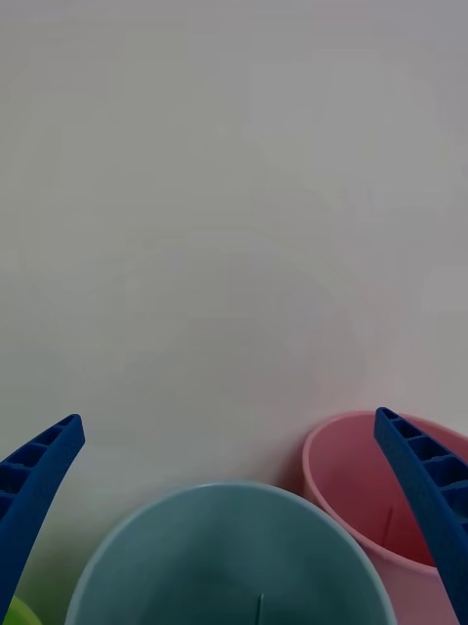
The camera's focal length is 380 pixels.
distance camera to the pink bin at pixel x=360, y=498 (millimeters): 371
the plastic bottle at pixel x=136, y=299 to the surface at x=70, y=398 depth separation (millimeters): Not visible.
spatial distance the surface at x=15, y=110 to the light blue bin at pixel x=224, y=556 (millimeters): 308
